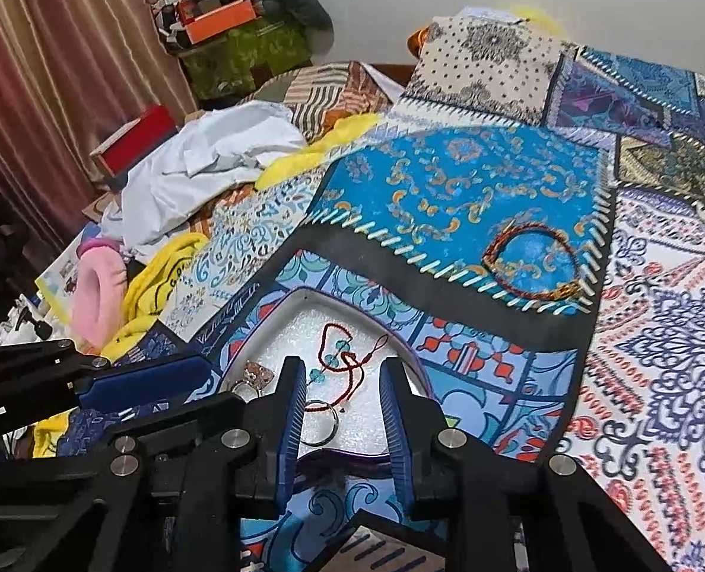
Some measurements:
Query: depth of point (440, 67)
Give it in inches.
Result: 19.4 in.
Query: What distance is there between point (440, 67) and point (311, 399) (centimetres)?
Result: 53.9 cm.
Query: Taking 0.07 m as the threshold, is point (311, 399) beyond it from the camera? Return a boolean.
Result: True
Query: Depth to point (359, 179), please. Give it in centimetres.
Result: 27.4 cm.
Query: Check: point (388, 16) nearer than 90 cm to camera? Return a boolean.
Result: False
